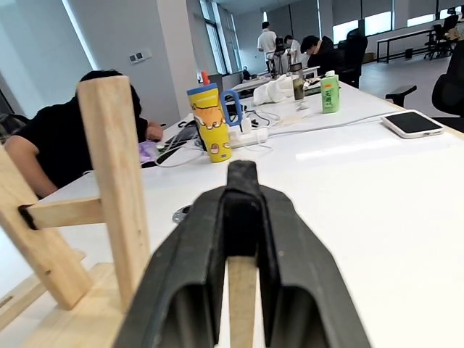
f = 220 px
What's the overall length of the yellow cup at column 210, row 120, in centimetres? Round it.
20 centimetres
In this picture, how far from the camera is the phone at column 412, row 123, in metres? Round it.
0.51 metres
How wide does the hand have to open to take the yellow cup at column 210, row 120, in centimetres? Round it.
7 centimetres
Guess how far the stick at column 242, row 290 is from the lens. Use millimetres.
87 millimetres
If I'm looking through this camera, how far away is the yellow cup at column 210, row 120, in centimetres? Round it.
59 centimetres
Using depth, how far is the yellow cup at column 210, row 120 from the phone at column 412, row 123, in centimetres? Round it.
49 centimetres
